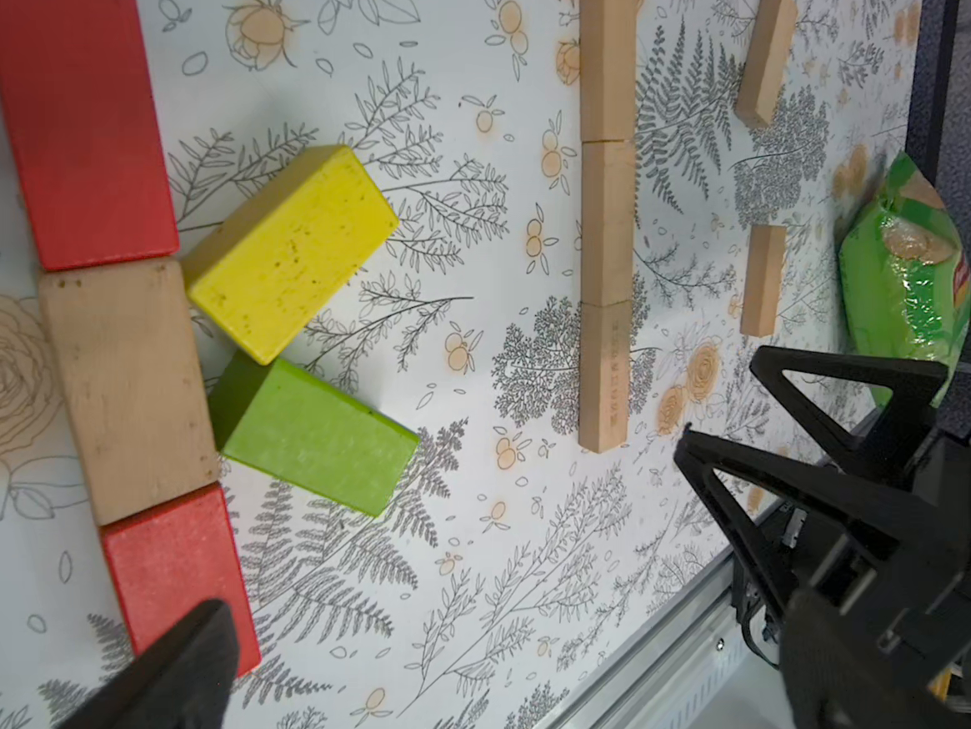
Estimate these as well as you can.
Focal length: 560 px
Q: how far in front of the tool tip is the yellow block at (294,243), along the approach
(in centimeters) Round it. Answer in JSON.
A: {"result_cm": 9}
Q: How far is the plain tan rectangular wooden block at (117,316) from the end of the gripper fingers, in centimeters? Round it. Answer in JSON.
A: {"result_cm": 11}
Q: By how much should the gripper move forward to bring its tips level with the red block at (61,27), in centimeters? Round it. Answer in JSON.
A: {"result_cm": 7}
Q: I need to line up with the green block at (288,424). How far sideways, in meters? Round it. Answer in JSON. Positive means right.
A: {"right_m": -0.06}
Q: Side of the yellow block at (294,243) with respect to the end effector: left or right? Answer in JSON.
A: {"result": "left"}
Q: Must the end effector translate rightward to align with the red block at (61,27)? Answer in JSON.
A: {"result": false}
